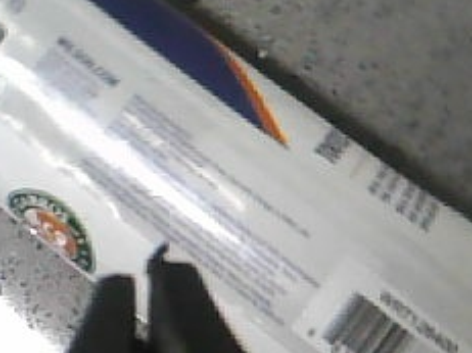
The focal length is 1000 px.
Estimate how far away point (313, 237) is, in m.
0.241
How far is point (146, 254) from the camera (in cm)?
24.8
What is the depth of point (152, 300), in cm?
10.8
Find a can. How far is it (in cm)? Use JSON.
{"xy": [99, 113], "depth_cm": 25.1}
